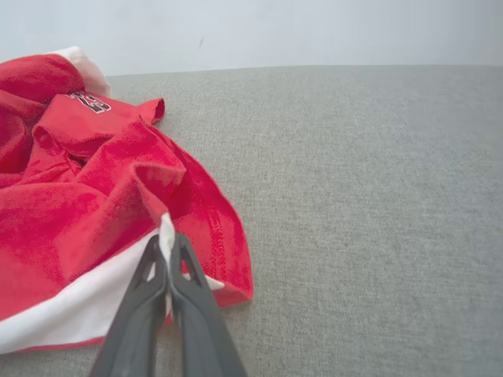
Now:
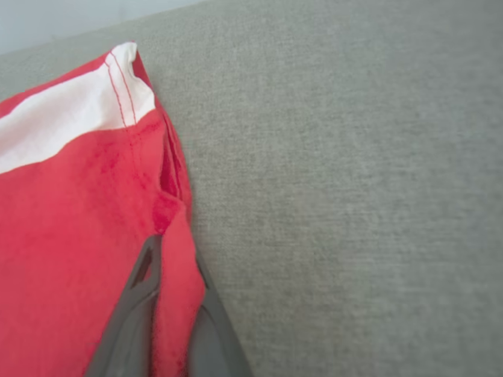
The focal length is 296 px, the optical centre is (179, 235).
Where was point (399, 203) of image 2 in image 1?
[345, 108]
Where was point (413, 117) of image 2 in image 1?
[354, 92]
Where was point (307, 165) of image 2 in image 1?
[310, 99]
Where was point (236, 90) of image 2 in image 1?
[279, 81]
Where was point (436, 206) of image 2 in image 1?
[359, 110]
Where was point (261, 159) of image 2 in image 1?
[290, 97]
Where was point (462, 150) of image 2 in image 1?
[371, 100]
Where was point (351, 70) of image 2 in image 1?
[331, 80]
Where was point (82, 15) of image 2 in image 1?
[170, 69]
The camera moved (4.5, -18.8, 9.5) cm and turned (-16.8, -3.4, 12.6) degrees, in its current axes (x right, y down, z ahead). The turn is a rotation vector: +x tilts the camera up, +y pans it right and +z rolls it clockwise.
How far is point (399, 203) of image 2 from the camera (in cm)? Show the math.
In image 1: (345, 108)
Lens distortion: small
With the camera's turn undone = (345, 108) rotated by (16.8, 3.4, -12.6) degrees = (359, -70)
Shift in y = -70 − 203 = -273 px
Pixels from centre = -70 − 235 = -305 px
Depth = (focal length × move down − pixels from centre × move ahead) ÷ shift = (296 × (-18.8) − (-305) × 9.5) ÷ (-273) = (-5564.8 − (-2897.5)) ÷ (-273) = -2667.3 ÷ (-273) = 9.8 cm
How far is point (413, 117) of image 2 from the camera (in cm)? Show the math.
In image 1: (354, 92)
Lens distortion: too large to triangulate
Depth by eye ≈ 10.8 cm
